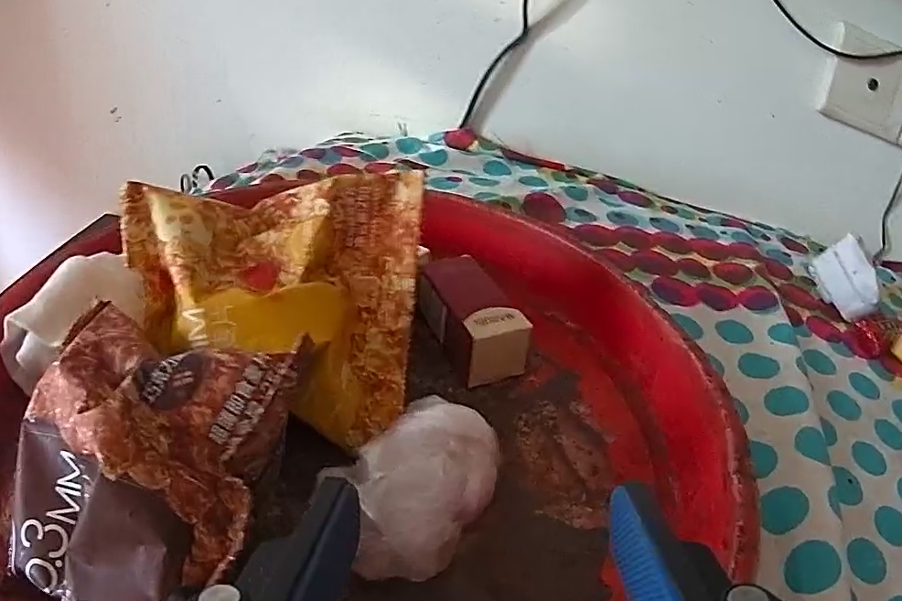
**Which way should the crumpled white paper at (845, 274) be pushed to move it toward the middle of the photo, right or left?**
Left

**When adding a border on one side to centre the round red tray at (685, 348), which side gets the border, left or right?**
Right

